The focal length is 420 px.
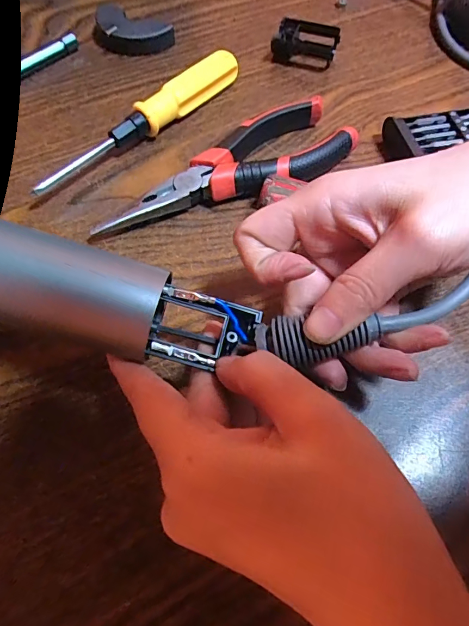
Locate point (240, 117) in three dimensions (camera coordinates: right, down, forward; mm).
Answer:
(4, -128, 272)

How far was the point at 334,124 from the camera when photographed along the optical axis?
270 mm

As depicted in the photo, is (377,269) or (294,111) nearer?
(377,269)

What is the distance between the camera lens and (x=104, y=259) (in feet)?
0.534

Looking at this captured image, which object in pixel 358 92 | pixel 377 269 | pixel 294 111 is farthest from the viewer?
pixel 358 92

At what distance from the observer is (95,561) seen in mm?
156

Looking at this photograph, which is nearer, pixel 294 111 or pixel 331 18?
pixel 294 111

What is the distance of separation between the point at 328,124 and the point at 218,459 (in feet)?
0.760

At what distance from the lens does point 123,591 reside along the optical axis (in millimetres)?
153

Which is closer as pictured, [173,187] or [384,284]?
[384,284]

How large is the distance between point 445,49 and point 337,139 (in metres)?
0.146

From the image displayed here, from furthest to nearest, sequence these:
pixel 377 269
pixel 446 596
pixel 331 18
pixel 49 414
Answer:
pixel 331 18 → pixel 49 414 → pixel 377 269 → pixel 446 596

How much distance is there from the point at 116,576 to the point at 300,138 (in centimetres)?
25.0

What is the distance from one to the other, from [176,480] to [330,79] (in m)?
0.286

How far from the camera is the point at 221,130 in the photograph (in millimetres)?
267

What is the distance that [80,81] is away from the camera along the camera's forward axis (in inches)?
11.31

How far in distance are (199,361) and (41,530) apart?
0.089 meters

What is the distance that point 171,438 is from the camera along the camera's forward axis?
12.4cm

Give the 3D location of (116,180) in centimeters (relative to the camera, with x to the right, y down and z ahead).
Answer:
(-7.0, -7.9, 24.7)

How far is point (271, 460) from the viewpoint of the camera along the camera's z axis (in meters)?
0.119

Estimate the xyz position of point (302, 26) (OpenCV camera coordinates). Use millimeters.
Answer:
(48, -203, 295)

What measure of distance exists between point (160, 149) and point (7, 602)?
23.6 centimetres

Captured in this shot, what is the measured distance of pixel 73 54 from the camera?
303mm
